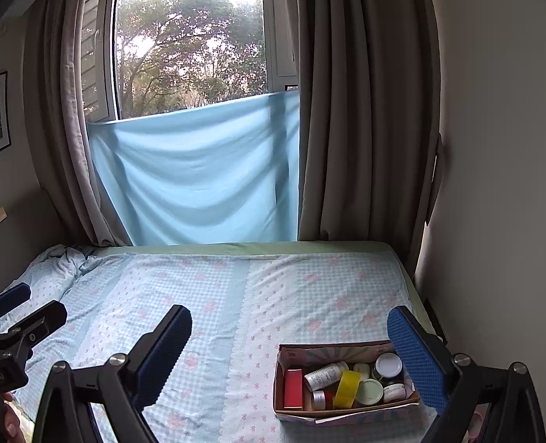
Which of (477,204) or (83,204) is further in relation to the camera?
(83,204)

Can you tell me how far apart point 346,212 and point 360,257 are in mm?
211

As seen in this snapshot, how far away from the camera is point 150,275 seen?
2.875ft

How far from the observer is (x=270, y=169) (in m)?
1.100

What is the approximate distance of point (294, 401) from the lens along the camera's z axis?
0.411 meters

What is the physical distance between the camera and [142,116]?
1003mm

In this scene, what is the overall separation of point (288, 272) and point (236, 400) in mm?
470

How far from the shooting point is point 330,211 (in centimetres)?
96.0

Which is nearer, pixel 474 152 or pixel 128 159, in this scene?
pixel 474 152

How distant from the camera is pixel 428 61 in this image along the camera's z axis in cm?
53.6

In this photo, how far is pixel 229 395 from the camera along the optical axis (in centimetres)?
47.0

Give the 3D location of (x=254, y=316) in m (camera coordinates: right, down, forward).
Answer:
(-0.056, 0.283, 0.681)

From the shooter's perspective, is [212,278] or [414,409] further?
[212,278]

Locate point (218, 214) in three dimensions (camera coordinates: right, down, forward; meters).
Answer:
(-0.274, -0.038, 1.206)

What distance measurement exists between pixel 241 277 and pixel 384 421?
0.644 m

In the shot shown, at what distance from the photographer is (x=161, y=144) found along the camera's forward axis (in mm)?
1049

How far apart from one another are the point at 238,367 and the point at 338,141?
0.796 m

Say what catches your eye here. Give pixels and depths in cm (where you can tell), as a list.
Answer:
- bed [287,295]: 74.1 cm
- red carton [293,389]: 43.7 cm
- window [189,48]
- white lid [388,365]: 43.0 cm
- plain wall [523,169]
- yellow tape roll [346,389]: 38.0 cm
